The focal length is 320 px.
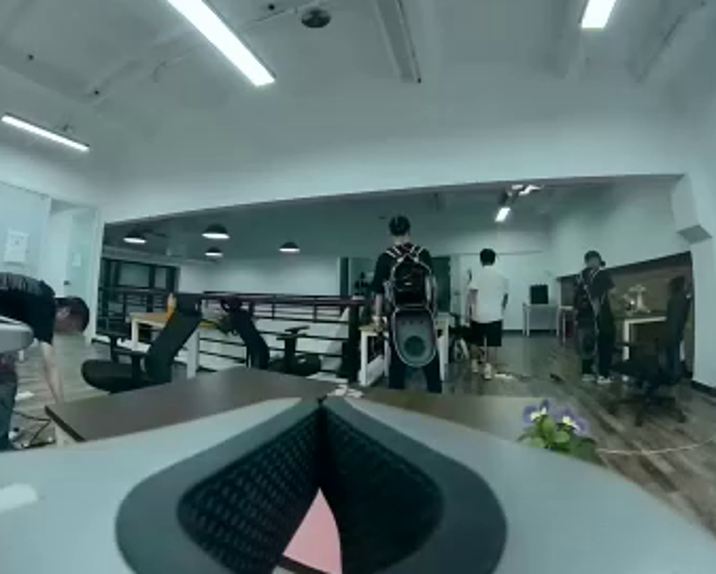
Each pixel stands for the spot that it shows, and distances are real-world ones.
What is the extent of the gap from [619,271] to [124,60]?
262.38 inches

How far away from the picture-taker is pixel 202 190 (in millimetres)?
3665

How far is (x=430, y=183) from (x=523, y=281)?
10.725 ft

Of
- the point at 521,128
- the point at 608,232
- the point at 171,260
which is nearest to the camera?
the point at 521,128

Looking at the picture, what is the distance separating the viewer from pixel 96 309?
13.961 feet

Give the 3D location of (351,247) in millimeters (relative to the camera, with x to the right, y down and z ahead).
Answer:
(-94, -604, 4913)

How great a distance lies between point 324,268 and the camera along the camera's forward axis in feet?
16.393

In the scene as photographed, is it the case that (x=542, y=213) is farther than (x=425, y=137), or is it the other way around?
(x=542, y=213)

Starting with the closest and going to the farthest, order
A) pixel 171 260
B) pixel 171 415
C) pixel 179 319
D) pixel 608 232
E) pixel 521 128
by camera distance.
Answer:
pixel 171 415, pixel 179 319, pixel 521 128, pixel 608 232, pixel 171 260

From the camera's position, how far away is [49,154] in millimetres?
3293

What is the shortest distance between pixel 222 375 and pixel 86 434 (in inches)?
24.04

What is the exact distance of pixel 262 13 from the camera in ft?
6.934

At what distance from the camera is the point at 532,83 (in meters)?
2.548

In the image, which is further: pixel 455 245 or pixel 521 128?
pixel 455 245

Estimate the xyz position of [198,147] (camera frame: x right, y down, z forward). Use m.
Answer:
(-2.118, -1.822, 3.670)

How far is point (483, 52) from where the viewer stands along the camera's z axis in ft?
8.142

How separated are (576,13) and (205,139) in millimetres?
4304

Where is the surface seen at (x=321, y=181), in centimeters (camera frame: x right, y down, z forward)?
(-37.1, -109.9, 320.3)

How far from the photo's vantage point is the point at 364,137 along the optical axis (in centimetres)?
306.0

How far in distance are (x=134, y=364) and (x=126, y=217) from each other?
3682mm

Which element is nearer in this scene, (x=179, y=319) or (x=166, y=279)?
(x=179, y=319)

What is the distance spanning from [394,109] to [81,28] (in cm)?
339.2

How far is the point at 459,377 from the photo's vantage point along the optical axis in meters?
3.918
